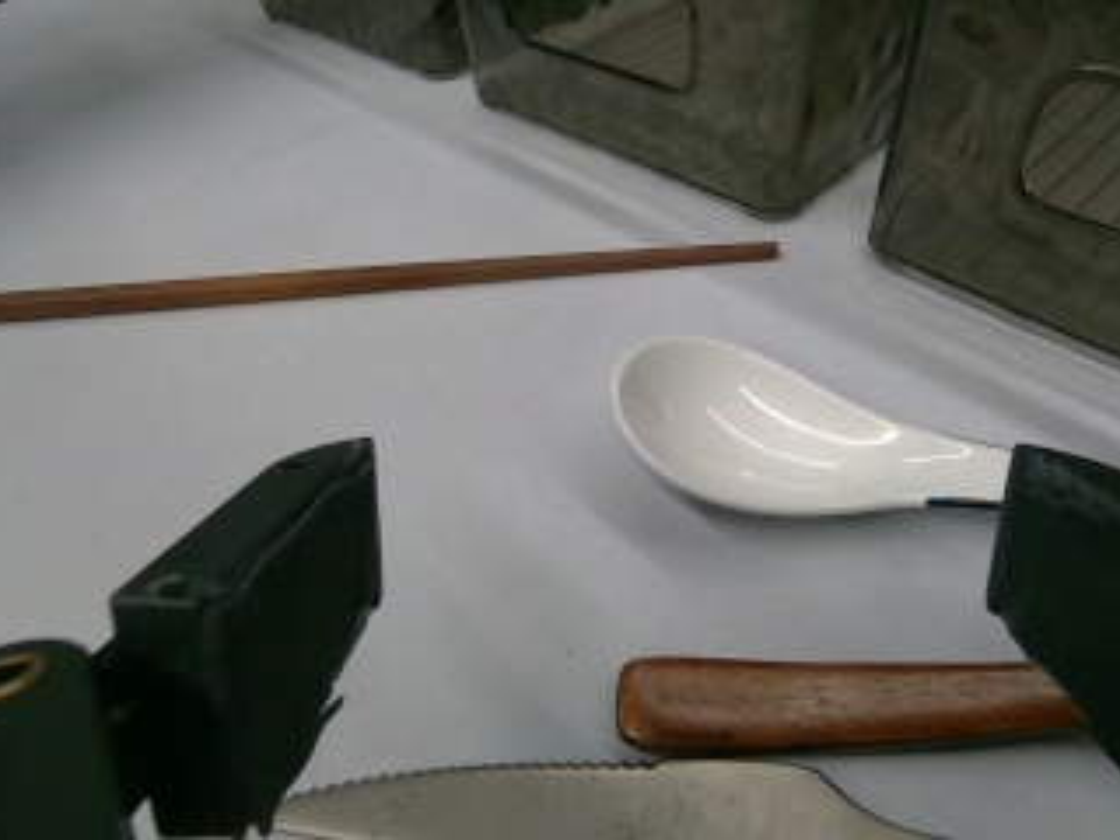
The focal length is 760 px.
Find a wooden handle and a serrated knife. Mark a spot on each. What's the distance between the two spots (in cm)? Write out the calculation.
Wooden handle: pixel (705, 708), depth: about 12.8 cm
Serrated knife: pixel (677, 799), depth: about 12.2 cm
Gap across the image: about 1.3 cm
Depth gap = 12.8 - 12.2 = 0.6 cm
Straight-line distance = sqrt(gap across the image^2 + depth gap^2) = sqrt(1.3^2 + 0.6^2) = 1.4 cm
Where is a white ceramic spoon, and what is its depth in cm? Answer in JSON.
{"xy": [775, 449], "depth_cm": 16.3}
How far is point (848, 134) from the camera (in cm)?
23.2
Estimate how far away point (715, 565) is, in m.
0.153
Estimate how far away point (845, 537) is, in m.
0.155
